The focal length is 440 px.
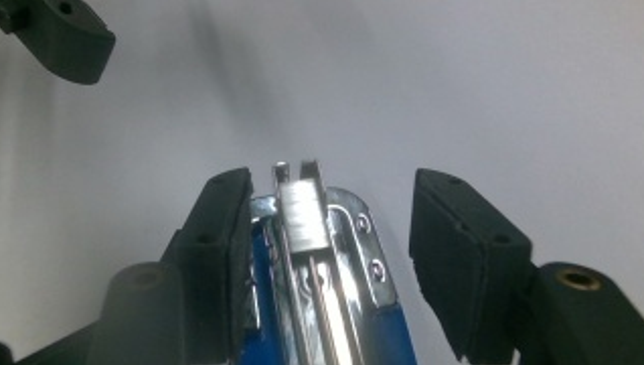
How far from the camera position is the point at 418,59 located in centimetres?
22.9

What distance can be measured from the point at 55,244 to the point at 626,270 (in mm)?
213

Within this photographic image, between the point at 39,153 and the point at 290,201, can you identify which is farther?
the point at 39,153

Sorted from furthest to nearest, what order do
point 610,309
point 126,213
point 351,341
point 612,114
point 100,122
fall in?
point 612,114 → point 100,122 → point 126,213 → point 351,341 → point 610,309

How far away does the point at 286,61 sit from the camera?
22.2 centimetres

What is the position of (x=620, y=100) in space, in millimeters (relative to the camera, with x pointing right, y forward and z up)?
(143, 219, 40)

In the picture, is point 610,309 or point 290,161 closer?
point 610,309

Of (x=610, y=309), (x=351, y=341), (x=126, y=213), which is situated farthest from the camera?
(x=126, y=213)

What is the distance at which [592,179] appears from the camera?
192 mm

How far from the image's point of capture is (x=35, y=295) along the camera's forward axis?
0.487ft

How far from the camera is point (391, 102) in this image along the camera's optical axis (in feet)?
0.690

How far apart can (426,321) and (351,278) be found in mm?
35

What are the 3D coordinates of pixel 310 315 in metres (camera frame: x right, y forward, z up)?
(-0.003, 0.124, -0.037)

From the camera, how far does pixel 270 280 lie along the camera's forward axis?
135 mm

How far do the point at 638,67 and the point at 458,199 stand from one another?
0.208 meters

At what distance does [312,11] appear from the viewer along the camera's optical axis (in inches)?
9.70

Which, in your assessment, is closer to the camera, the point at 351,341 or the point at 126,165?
the point at 351,341

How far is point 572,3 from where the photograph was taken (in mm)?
262

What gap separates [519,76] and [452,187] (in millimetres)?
162

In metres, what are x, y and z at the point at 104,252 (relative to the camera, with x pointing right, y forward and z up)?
(-0.081, 0.159, -0.026)

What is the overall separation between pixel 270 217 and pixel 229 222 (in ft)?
0.221

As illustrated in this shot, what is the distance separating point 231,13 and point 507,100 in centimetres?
15.2

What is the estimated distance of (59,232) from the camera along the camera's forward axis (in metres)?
0.162
